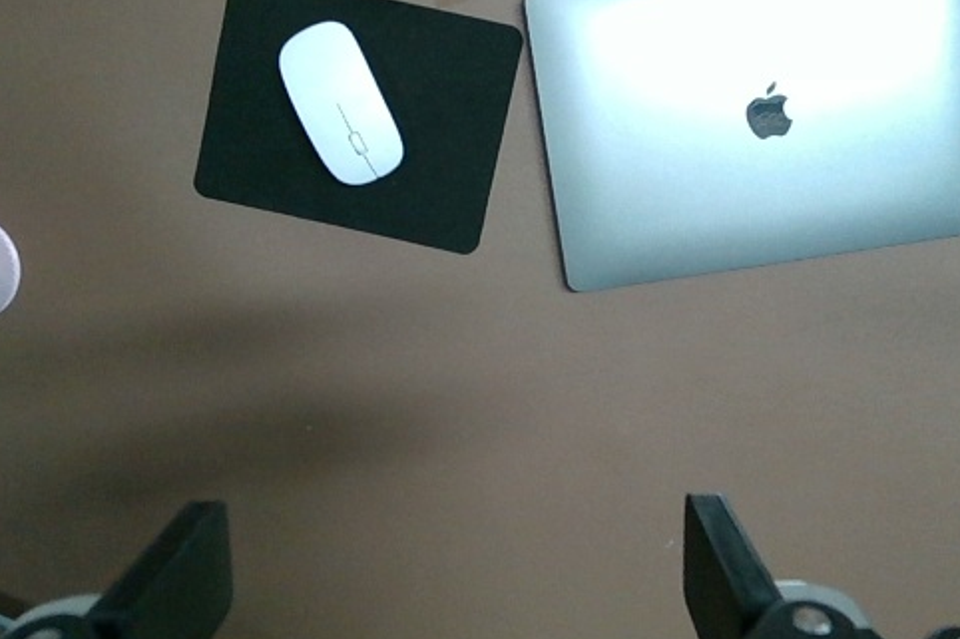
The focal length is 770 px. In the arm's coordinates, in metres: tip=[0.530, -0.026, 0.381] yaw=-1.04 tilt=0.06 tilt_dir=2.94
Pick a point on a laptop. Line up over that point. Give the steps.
Laptop: at (771, 106)
Where the gripper would land: (516, 241)
Error right in the picture ≈ 0.176 m
Error up in the picture ≈ 0.090 m
Picture right, in the arm's axes = (cos(yaw), sin(yaw)) = (cos(-1.04), sin(-1.04)) = (0.506, -0.862)
Picture up, in the arm's axes = (-sin(yaw), cos(yaw)) = (0.862, 0.506)
Move = error right * picture right + error up * picture up = 0.176 * (0.506, -0.862) + 0.090 * (0.862, 0.506) = (0.167, -0.106) m
Target = tip + move = (0.530, -0.026) + (0.167, -0.106) = (0.697, -0.132) m
Distance to move = sqrt(0.167^2 + (-0.106)^2) = 0.198 m
Lined up to begin with (within 0.02 m)? 0.198 >= 0.02, so no
